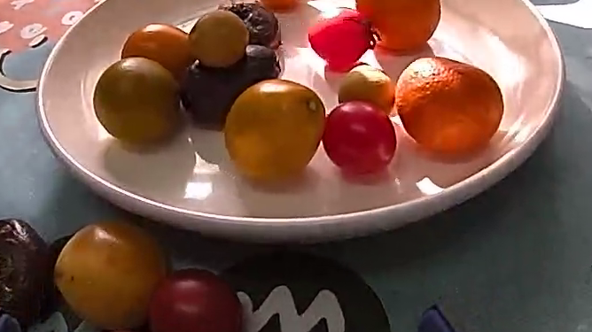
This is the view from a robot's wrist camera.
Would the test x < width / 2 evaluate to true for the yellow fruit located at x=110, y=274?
yes
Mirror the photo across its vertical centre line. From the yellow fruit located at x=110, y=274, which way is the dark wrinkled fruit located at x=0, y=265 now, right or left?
right
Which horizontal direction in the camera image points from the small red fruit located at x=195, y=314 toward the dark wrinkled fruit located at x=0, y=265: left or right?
left
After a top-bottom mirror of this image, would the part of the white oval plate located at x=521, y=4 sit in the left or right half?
right
